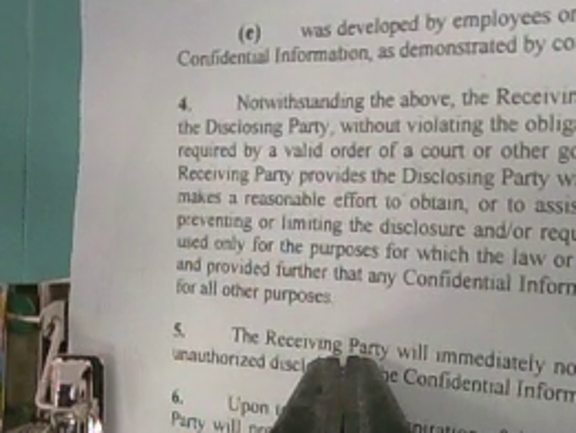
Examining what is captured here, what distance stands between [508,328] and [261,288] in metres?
0.047

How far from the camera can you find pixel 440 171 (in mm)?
146

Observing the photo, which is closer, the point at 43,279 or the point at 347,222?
the point at 347,222

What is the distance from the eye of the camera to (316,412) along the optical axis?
0.112 meters

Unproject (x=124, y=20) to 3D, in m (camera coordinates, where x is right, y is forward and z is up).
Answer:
(-0.033, 0.181, 0.039)

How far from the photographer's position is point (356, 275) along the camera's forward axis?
0.152 meters

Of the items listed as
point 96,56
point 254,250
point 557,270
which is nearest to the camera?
point 557,270

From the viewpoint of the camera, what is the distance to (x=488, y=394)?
0.458ft

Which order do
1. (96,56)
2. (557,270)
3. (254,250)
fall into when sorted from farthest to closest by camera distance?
1. (96,56)
2. (254,250)
3. (557,270)

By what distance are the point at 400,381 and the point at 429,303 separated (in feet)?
0.047

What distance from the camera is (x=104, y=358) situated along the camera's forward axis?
17.8cm

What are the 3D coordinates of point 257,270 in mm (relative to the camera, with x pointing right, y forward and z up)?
(-6, 162, -10)

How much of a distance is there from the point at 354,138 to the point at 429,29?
0.022m

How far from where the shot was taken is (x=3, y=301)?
18.6cm

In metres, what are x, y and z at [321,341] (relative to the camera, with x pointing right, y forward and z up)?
(0.006, 0.155, -0.022)

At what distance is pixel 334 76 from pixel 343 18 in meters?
0.010

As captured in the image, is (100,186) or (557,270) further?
(100,186)

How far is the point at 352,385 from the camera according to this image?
0.414 feet

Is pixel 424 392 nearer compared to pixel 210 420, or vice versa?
pixel 424 392

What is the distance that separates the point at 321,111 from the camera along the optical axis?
15.7cm

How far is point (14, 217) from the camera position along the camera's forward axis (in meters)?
0.193
